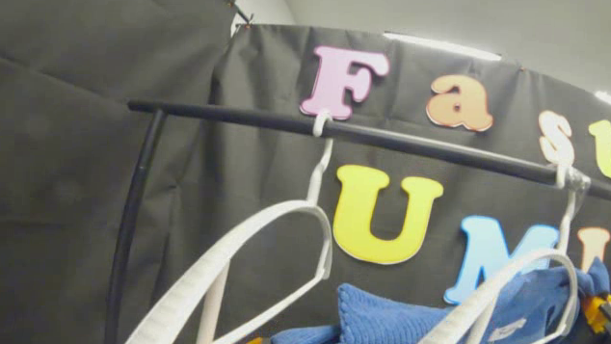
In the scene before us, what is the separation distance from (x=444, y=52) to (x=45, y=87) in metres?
1.364

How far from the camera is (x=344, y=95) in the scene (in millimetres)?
1068

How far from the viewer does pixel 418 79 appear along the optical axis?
1060 millimetres

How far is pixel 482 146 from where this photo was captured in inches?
36.60

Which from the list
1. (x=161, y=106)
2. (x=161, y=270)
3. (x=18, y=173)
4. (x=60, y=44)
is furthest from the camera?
(x=161, y=270)

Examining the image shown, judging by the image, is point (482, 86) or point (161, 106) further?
point (482, 86)

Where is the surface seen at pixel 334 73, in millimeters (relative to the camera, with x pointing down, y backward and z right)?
(-418, -1096, 115)

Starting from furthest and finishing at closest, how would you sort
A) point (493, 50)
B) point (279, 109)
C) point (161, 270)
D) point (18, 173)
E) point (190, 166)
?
point (493, 50) > point (279, 109) > point (190, 166) > point (161, 270) > point (18, 173)

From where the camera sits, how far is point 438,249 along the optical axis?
84.3cm

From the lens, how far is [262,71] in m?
1.104

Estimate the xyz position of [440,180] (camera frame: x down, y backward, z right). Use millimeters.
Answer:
(29, -924, 439)

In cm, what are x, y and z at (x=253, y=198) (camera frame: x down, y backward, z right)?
(9.1, -92.7, -15.8)

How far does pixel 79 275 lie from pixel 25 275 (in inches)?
6.12

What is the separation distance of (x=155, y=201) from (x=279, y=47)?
2.737ft

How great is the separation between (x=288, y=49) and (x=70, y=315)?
128.5 cm

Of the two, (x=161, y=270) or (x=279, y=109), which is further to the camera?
(x=279, y=109)

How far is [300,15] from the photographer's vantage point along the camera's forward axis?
286.7 cm

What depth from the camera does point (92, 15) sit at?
1.952 feet

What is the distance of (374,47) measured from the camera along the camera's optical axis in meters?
1.128

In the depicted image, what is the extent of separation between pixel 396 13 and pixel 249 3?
4.721 feet

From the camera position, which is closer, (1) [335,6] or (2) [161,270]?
(2) [161,270]

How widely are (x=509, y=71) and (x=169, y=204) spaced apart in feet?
4.605

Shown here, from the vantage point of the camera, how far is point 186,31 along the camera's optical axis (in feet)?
3.095
